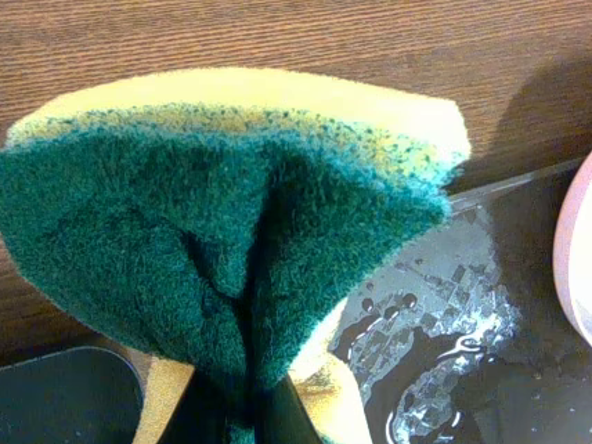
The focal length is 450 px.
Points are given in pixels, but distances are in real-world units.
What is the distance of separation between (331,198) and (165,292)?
0.033m

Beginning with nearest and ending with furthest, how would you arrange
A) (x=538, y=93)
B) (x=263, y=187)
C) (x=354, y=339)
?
(x=263, y=187)
(x=354, y=339)
(x=538, y=93)

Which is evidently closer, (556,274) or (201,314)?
(201,314)

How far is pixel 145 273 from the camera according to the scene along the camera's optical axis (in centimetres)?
7.4

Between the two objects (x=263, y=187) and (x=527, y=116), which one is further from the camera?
(x=527, y=116)

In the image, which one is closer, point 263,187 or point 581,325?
point 263,187

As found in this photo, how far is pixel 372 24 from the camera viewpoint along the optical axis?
0.276m

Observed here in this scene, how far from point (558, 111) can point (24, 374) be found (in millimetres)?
370

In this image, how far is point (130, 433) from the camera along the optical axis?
0.243 meters

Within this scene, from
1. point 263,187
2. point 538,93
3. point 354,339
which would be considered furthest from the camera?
point 538,93

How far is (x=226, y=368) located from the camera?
7.8 centimetres

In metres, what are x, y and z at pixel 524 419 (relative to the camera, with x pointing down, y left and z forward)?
(0.138, -0.158, 0.332)

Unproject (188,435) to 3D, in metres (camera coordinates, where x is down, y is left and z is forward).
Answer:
(0.030, 0.015, 0.063)

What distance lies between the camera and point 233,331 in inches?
3.06

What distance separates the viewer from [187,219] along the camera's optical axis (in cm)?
7.0

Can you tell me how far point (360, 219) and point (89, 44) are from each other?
21.9cm

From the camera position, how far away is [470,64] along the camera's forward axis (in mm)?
299

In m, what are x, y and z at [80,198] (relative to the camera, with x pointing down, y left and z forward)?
(-0.004, 0.035, 0.070)

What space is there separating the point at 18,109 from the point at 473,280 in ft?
0.960

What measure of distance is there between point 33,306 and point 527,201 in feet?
1.032

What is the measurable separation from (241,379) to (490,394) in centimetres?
29.6

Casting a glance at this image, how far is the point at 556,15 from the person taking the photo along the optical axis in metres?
0.317

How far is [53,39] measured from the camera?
0.720 ft
